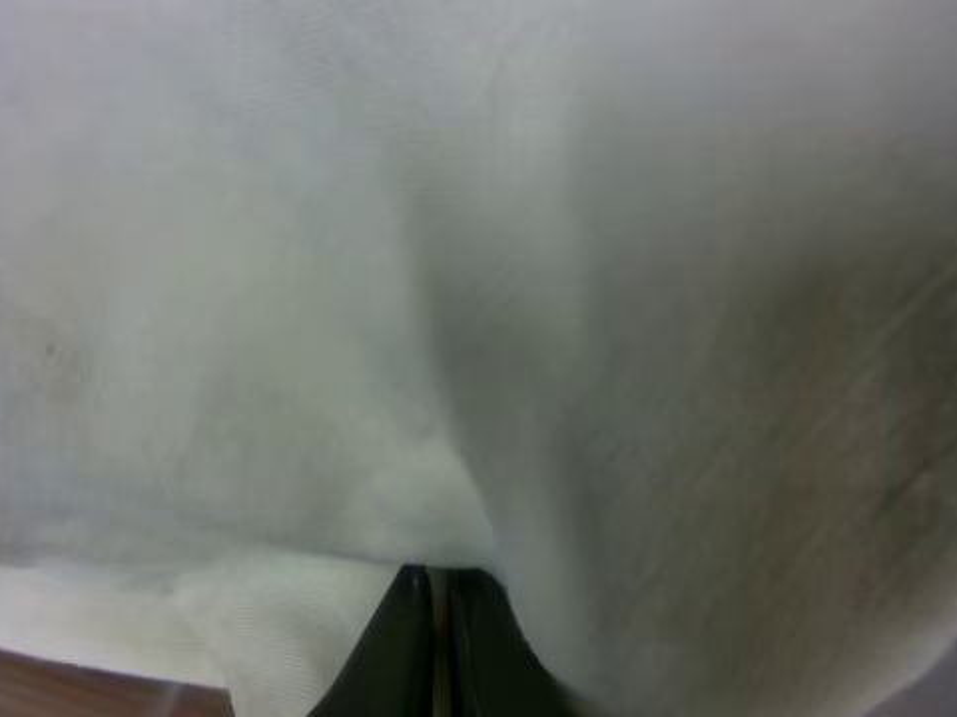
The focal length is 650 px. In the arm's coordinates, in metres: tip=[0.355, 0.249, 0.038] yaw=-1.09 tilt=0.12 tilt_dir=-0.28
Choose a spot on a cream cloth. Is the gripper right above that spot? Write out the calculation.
Cream cloth: pixel (421, 239)
Going straight down, the gripper lands at: (444, 516)
Gap right in the picture ≈ -0.003 m
Gap up in the picture ≈ 0.047 m
Picture right, in the arm's axes = (cos(yaw), sin(yaw)) = (cos(-1.09), sin(-1.09)) = (0.462, -0.887)
Picture up, in the arm's axes = (-sin(yaw), cos(yaw)) = (0.887, 0.462)
Move = gap right * picture right + gap up * picture up = -0.003 * (0.462, -0.887) + 0.047 * (0.887, 0.462) = (0.040, 0.024) m
New position = tip + move = (0.355, 0.249) + (0.040, 0.024) = (0.395, 0.273) m
Distance to move = sqrt(0.040^2 + 0.024^2) = 0.047 m
Lined up (within 0.02 m)? 0.047 >= 0.02, so no
